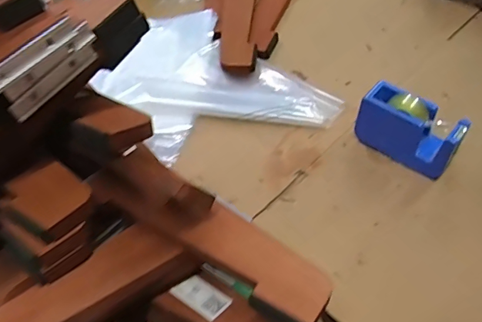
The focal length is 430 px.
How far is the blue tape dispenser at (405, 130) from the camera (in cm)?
56.0
